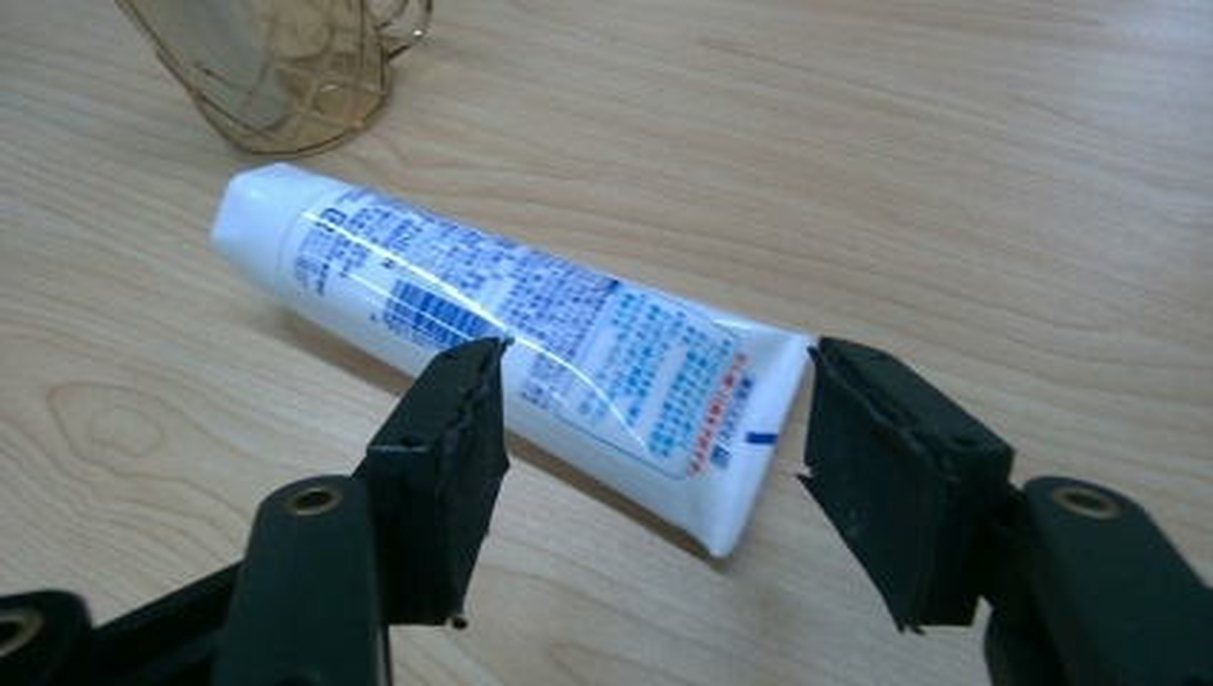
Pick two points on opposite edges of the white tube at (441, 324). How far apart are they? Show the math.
True span ~ 15.3 cm
Opposite edges: (212, 238), (771, 449)
Apparent span = sqrt((771 - 212)**2 + (449 - 238)**2) = 597 px
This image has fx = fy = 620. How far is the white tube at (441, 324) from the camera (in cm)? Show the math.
Distance from the camera = focal length * true span / apparent span = 620 * 15.3 / 597 = 15.9 cm
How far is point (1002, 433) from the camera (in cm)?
15.0
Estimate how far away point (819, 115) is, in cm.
22.0
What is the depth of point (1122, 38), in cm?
23.2
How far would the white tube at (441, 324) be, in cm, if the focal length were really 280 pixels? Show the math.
Distance from the camera = focal length * true span / apparent span = 280 * 15.3 / 597 = 7.2 cm
